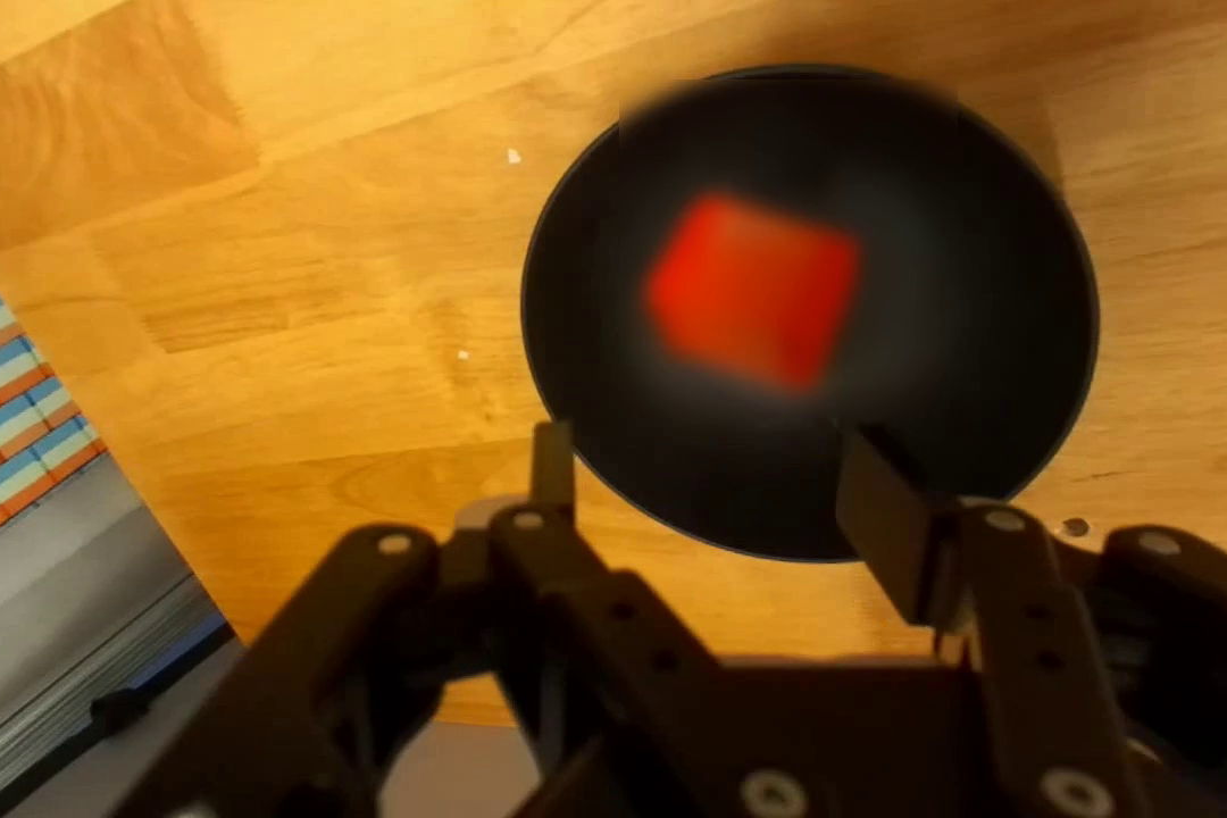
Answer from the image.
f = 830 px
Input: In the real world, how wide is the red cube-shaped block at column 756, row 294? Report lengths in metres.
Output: 0.070 metres
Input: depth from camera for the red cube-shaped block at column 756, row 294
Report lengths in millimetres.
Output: 299 millimetres
